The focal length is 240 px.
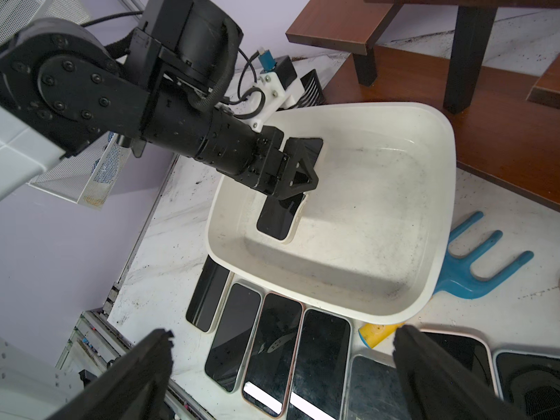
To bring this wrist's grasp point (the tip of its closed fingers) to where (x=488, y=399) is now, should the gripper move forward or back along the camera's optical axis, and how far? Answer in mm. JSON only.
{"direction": "back", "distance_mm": 35}

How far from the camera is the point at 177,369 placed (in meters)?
0.45

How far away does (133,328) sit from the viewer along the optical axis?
1.772ft

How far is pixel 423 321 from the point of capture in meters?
0.30

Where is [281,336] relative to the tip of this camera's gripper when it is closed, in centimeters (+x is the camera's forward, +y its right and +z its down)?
(27.6, 0.2, 13.6)

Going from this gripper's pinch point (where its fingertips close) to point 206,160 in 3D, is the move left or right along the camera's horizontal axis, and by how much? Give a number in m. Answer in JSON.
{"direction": "left", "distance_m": 0.079}

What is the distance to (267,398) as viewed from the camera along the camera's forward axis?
1.152 ft

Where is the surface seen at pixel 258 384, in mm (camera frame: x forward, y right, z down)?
(363, -33, 249)

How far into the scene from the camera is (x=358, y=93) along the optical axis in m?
0.45

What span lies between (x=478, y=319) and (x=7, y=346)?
0.55 m

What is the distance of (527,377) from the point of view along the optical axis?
9.45 inches

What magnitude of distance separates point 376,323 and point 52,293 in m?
0.73

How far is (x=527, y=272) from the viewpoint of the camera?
0.895 ft

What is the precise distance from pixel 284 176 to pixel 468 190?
266 millimetres

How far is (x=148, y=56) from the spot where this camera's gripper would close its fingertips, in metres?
0.21

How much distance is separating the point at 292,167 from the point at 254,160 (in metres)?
0.04

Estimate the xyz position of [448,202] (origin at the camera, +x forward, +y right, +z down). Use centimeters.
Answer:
(26.2, 18.9, -0.8)

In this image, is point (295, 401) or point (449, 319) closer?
point (449, 319)

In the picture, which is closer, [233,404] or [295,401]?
[295,401]

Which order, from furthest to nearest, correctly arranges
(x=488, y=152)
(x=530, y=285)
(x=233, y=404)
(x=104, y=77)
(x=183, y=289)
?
(x=183, y=289)
(x=233, y=404)
(x=488, y=152)
(x=530, y=285)
(x=104, y=77)

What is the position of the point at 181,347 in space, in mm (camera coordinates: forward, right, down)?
(463, -192, 249)

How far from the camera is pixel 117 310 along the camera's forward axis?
0.59 m

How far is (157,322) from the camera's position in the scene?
1.687 feet

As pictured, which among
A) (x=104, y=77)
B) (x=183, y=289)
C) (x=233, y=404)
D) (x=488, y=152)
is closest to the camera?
(x=104, y=77)

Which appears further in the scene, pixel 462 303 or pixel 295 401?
pixel 295 401

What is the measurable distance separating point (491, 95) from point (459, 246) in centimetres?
21.7

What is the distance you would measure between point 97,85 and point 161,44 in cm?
5.6
